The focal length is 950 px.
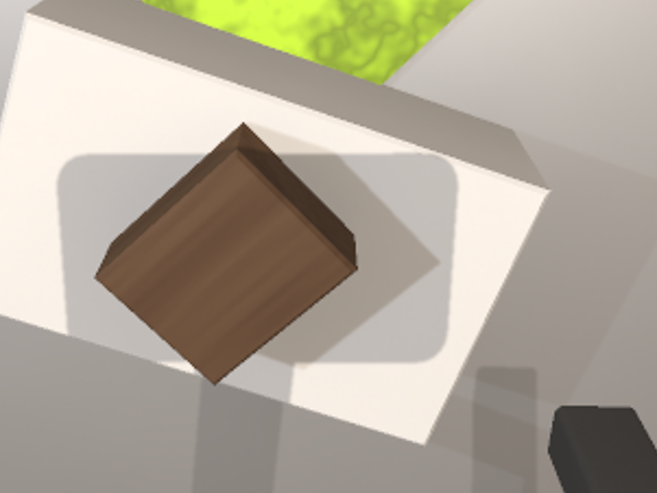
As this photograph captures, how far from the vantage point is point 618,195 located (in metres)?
0.21

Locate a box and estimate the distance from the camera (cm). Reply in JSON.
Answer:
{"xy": [348, 138], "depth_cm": 16.1}

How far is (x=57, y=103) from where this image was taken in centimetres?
15.8

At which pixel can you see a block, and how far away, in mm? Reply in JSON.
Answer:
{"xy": [230, 256], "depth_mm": 153}

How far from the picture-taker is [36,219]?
0.547 feet

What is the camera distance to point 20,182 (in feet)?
0.54

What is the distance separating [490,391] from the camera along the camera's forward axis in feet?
0.74

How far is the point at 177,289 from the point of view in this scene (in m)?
0.15

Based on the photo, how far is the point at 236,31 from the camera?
0.19 metres

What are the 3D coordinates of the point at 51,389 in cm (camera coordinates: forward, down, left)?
(22.5, 3.4, 6.6)

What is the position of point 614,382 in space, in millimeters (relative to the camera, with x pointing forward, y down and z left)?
(225, 32, -66)

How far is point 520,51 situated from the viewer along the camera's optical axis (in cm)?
19.3
